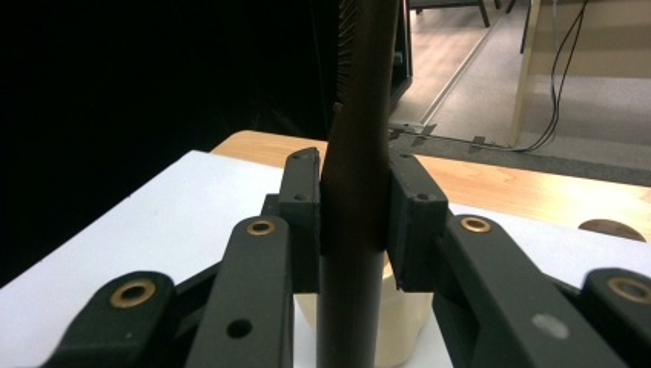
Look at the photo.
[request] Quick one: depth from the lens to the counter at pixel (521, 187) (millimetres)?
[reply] approximately 374 millimetres
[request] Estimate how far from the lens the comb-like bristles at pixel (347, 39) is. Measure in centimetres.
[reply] approximately 8.2 centimetres
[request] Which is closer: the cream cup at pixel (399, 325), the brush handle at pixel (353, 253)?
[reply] the brush handle
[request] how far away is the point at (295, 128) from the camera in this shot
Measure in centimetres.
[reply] approximately 152.5 centimetres
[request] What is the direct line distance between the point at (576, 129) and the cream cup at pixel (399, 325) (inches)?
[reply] approximately 67.2 inches
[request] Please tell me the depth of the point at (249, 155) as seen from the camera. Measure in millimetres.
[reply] approximately 535 millimetres
